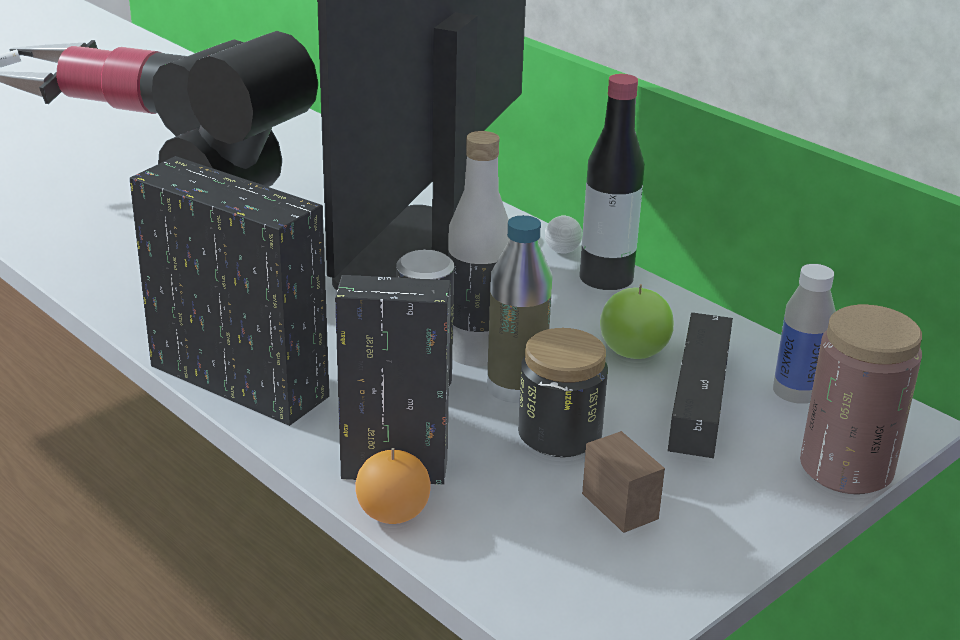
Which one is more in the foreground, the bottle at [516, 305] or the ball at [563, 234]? Looking at the bottle at [516, 305] and the ball at [563, 234], the camera sits closer to the bottle.
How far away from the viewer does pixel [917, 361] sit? Seen from the camera, pixel [917, 361] lies at a depth of 3.7 ft.
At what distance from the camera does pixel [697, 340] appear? Seen from the camera, pixel [697, 340] lies at a depth of 4.3 ft.
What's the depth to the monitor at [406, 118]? From the lens, the monitor at [406, 118] is about 4.4 ft away.
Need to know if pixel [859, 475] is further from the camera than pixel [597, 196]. no
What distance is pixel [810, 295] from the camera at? The estimated depth of pixel [810, 295] from the camera is 4.1 ft.
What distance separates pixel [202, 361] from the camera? The depth of pixel [202, 361] is 4.2 ft.
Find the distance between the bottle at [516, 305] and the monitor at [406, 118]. distance from the bottle at [516, 305] to the monitor at [406, 118] is roughly 0.8 ft
